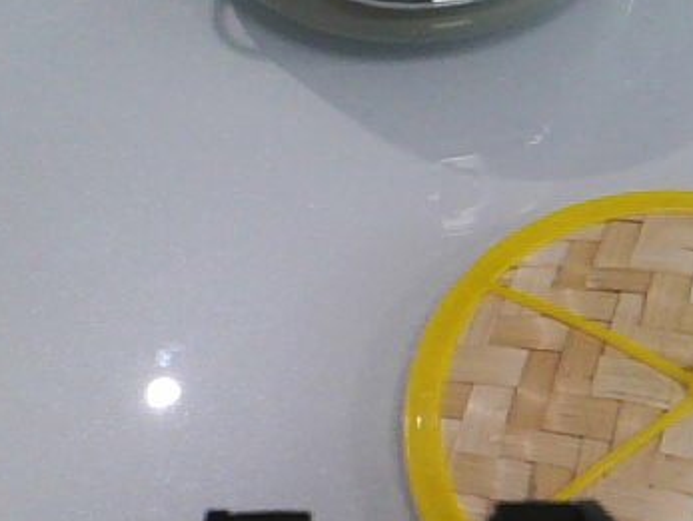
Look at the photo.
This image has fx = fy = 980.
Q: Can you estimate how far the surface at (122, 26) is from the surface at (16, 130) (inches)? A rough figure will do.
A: 3 in
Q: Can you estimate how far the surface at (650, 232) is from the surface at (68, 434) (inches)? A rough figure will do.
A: 10 in
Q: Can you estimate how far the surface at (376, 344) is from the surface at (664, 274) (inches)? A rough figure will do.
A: 5 in
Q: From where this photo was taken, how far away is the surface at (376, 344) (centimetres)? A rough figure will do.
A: 42 cm
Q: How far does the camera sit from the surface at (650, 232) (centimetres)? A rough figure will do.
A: 41 cm
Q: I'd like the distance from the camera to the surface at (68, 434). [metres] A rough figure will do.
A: 0.41 m
